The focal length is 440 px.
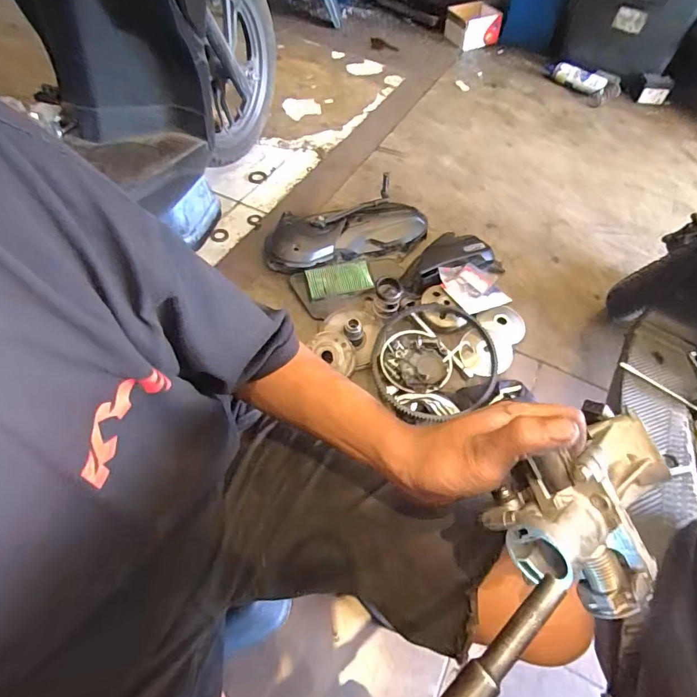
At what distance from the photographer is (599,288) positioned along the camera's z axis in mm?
1119

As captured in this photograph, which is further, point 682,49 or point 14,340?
point 682,49

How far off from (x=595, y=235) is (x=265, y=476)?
1231 mm

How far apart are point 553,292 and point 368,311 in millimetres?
491

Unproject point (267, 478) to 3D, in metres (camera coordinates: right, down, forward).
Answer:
(-0.084, 0.135, 0.475)

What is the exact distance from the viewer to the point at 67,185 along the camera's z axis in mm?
185

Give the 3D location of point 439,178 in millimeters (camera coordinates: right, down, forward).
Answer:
(294, -549, 1358)

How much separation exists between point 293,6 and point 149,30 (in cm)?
173.1

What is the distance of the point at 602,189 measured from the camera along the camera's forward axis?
1354 mm

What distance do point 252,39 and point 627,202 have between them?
4.216 ft

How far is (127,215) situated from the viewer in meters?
0.214

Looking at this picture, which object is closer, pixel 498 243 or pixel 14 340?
pixel 14 340

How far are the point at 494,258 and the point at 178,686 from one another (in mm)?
1055

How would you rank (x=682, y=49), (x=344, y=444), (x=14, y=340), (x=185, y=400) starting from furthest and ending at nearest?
1. (x=682, y=49)
2. (x=344, y=444)
3. (x=185, y=400)
4. (x=14, y=340)

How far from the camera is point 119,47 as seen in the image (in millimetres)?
893

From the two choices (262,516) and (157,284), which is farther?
(262,516)

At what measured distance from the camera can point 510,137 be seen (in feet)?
4.810

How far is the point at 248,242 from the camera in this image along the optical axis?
1.254 metres

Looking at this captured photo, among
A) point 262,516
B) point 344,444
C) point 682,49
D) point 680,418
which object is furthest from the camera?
point 682,49

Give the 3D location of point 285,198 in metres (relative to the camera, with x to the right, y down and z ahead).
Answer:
(-0.190, -0.461, 1.318)

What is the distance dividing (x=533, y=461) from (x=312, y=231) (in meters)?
0.940

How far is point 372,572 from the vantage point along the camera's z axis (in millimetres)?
424

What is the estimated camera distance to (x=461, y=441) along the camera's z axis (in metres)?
0.286
